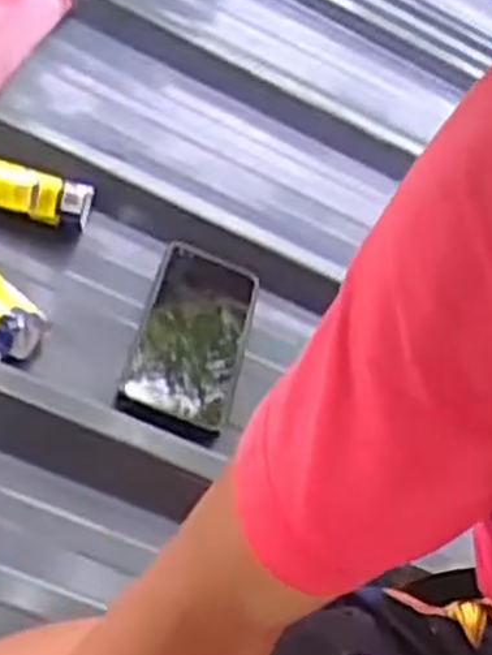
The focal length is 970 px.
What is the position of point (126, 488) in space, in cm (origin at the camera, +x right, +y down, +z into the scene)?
(-7.8, 10.6, 64.4)

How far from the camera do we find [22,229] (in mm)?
768

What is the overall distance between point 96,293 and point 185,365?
0.296 ft

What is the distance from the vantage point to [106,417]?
66.3 cm

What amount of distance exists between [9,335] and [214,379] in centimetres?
15.0

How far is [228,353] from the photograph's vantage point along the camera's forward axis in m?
0.758

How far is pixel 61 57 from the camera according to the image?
918 mm

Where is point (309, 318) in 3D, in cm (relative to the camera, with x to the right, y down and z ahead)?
(5.3, -0.7, 81.2)

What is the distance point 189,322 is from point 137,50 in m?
0.351

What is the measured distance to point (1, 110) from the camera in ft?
2.756

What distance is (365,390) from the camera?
0.290 metres

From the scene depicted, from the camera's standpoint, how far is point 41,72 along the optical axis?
0.892 meters

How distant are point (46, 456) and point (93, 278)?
0.589ft

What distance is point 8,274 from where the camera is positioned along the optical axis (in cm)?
73.7

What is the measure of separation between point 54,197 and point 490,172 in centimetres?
57.1

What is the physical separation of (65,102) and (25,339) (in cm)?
28.0

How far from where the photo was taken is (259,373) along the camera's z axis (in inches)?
29.69

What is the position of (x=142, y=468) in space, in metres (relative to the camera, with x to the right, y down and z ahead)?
(-0.068, 0.093, 0.648)
